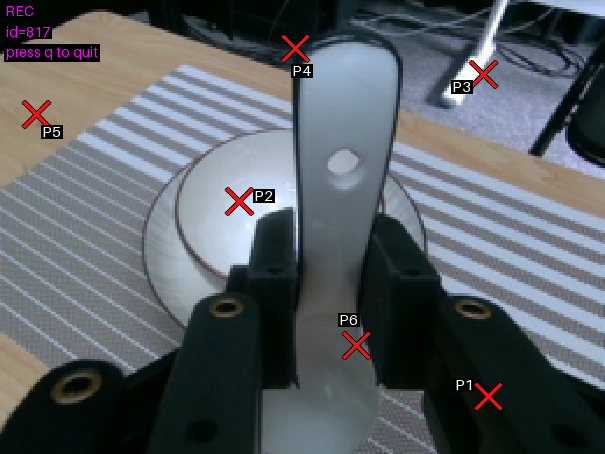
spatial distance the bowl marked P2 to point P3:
1.594 m
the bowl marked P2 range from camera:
0.264 m
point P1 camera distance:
0.055 m
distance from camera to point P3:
1.572 m
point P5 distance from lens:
0.381 m
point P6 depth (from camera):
0.099 m
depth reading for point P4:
1.556 m
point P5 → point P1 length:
0.449 m
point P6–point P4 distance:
1.620 m
